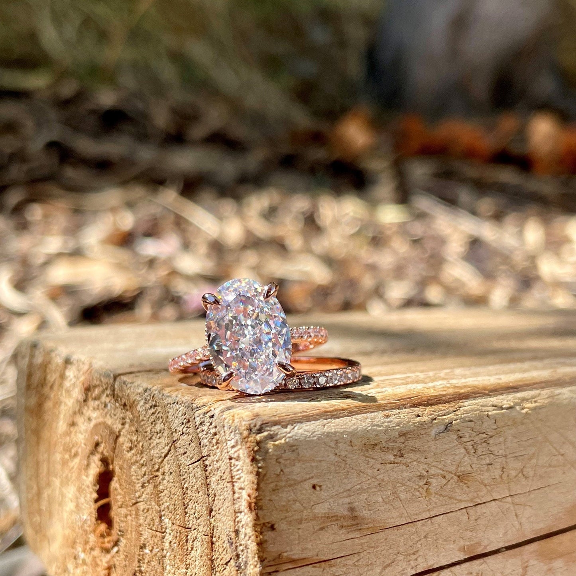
need distance the large solitaire stone @ <248, 336> to the rose gold band @ <204, 357>

~0.006 metres

what is distance of the rose gold band @ <204, 357> to the camera

~0.107 metres

Let me know the depth of the ring shank @ <305, 374>.

~0.104 metres

I want to know how far point <84, 385> is from the camera.

~0.113 metres

Find the real distance, not the image one, between point <423, 428> and the ring shank @ <305, 374>.

~0.016 metres

how far away is the large solitaire stone from the camera in this shot

~0.106 metres

Depth of point <78, 474> from the viewer?

~0.113 metres

